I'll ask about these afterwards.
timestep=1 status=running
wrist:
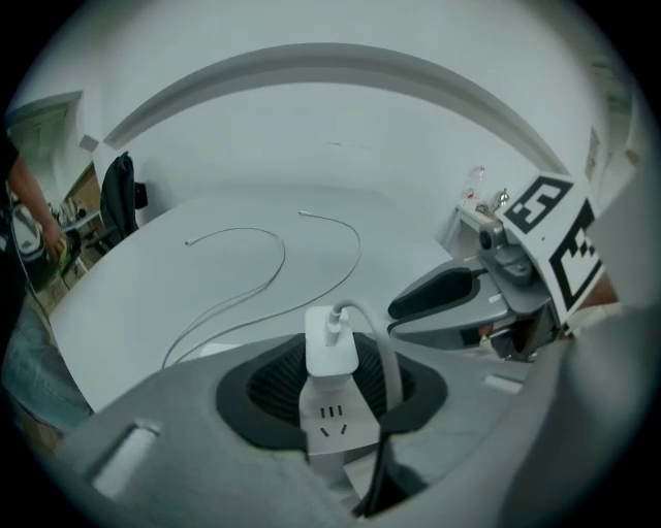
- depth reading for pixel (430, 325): 4.1 in
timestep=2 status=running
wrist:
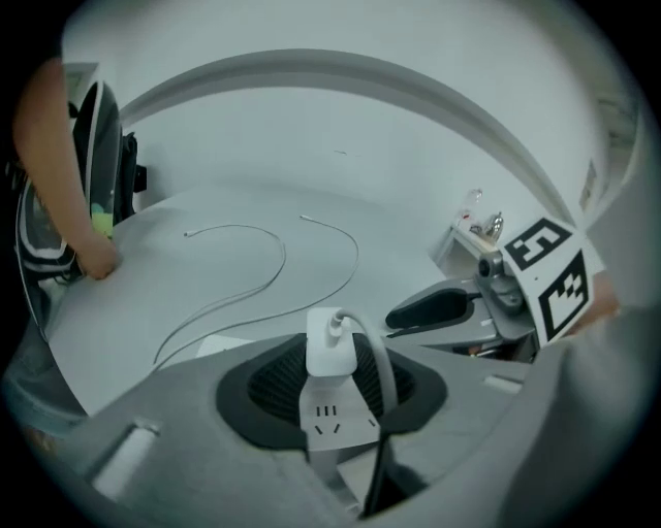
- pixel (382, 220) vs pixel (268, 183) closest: pixel (382, 220)
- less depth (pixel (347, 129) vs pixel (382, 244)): pixel (382, 244)
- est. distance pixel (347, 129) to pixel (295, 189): 17.7 in
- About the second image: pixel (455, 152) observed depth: 26.7 in
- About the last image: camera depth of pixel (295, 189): 31.4 in
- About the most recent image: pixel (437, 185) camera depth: 32.2 in
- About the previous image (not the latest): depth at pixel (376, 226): 17.0 in
